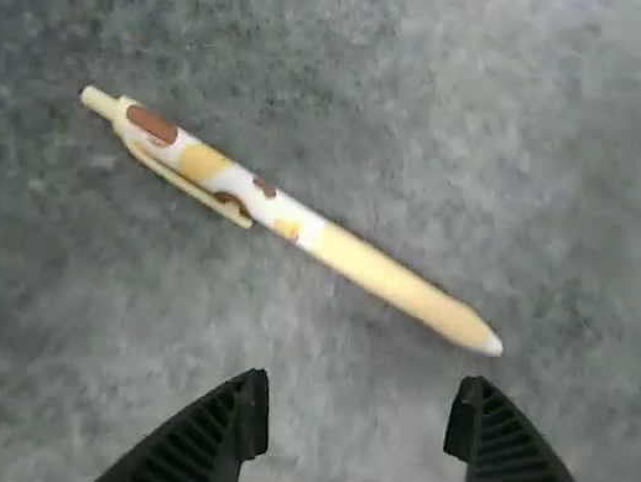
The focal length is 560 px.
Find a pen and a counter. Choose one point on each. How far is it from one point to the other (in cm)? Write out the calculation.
Pen: at (280, 217), depth ~ 17.2 cm
Counter: at (552, 112), depth ~ 18.5 cm
Offset in the image plane ~ 9.6 cm
Depth offset = 18.5 - 17.2 = 1.3 cm
Distance = sqrt(offset in the image plane**2 + depth offset**2) = sqrt(9.6**2 + 1.3**2) = 9.7 cm
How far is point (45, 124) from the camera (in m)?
0.172
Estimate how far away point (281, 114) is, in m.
0.178
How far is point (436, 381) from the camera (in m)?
0.184
